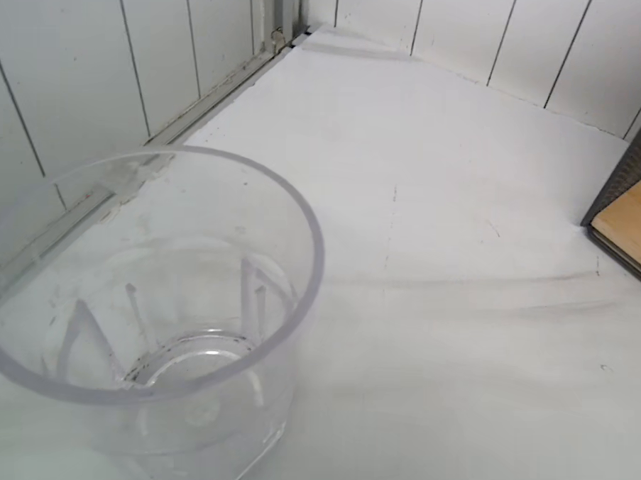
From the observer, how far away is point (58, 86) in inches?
12.19

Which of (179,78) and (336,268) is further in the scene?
(179,78)

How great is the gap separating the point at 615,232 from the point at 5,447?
327 millimetres

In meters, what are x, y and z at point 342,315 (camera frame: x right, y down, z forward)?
(0.012, 0.035, 0.233)

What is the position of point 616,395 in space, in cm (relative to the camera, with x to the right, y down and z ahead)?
(14.7, 7.3, 21.4)

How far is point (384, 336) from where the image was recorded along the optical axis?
228 mm

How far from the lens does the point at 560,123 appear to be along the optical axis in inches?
14.94

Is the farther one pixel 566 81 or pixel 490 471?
pixel 566 81

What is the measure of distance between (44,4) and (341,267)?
20.7 cm

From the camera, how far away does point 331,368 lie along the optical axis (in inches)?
8.47

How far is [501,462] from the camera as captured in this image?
0.627 feet

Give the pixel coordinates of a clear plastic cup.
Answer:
[143,278]

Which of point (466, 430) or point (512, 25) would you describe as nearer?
point (466, 430)

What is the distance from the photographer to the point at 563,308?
247 mm

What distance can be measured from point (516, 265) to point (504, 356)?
0.199ft

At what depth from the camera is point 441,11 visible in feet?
1.36

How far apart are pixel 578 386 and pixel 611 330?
46 millimetres

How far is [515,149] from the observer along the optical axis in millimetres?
345
